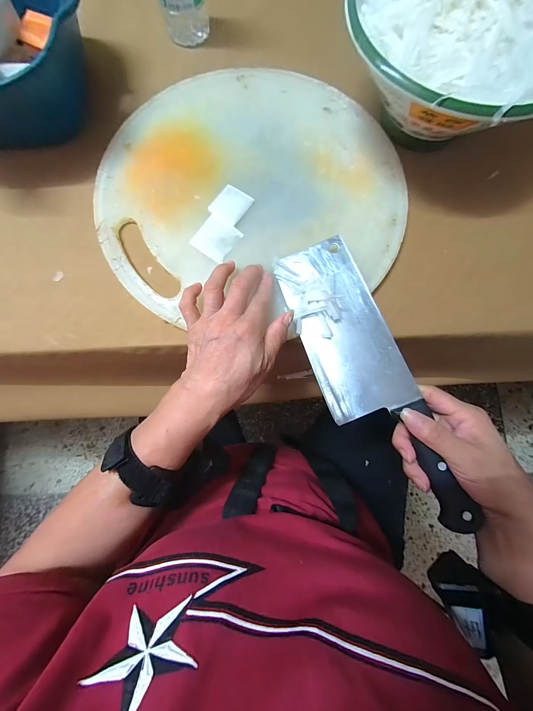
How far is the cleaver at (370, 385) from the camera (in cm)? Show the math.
Edges: (305, 250), (447, 529)
Physical size: about 29.8 cm
Size in pixels = sqrt((447 - 305)^2 + (529 - 250)^2) = 313 px
Focal length: about 270 px
Depth = focal length * physical size / size in pixels = 270 * 29.8 / 313 = 25.7 cm
